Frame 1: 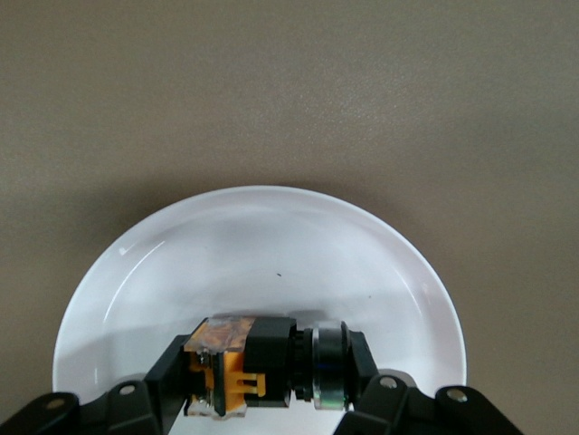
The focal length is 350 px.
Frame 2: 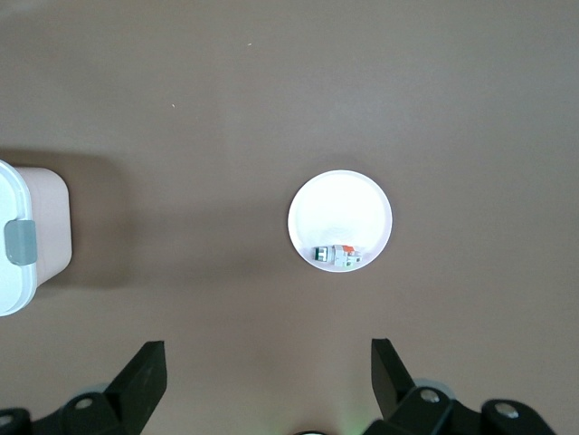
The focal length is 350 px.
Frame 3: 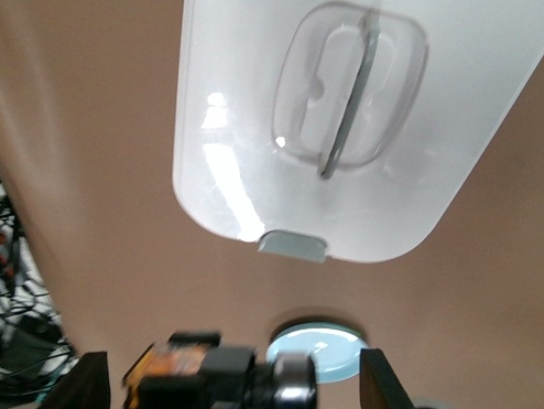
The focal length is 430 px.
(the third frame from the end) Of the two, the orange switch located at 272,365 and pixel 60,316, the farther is pixel 60,316.
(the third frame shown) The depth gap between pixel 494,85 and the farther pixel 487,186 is 9.4 inches.
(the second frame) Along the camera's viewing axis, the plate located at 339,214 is 25.0 inches out.
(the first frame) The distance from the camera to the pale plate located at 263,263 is 6.5 inches.
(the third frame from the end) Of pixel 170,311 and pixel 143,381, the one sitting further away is pixel 170,311.
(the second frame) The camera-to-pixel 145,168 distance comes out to 24.8 inches.
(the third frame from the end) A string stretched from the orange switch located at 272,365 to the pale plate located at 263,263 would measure 1.9 inches.
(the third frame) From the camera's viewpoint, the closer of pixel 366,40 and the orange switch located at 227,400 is the orange switch located at 227,400.
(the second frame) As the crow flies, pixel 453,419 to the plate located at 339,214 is 21.4 inches.
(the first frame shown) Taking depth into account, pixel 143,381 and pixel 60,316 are 3.3 inches apart.
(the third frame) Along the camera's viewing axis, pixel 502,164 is 20.3 inches out.
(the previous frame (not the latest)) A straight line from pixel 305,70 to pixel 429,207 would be 12.9 inches long.
